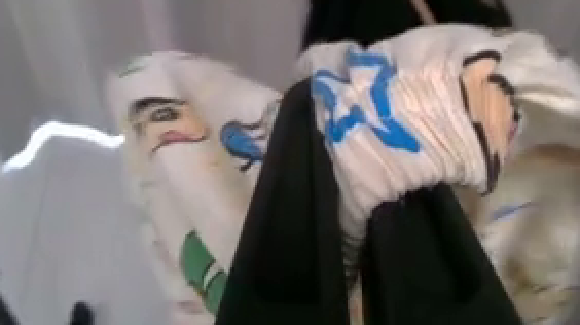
Query: Would you say the spot at pixel <73, 99> lies more than 2 meters from where the camera is?
Result: no
Query: Camera distance of the spot at pixel <231, 52>? Use a full sentence.
Result: The spot at pixel <231, 52> has a depth from the camera of 1.39 meters.
Query: Distance from camera to the spot at pixel <66, 11>: does it exceed 2.4 meters?
Result: no
Query: How far does the camera sit from the spot at pixel <33, 260>? Use a full sentence.
Result: In this image, the depth of the spot at pixel <33, 260> is roughly 1.35 meters.
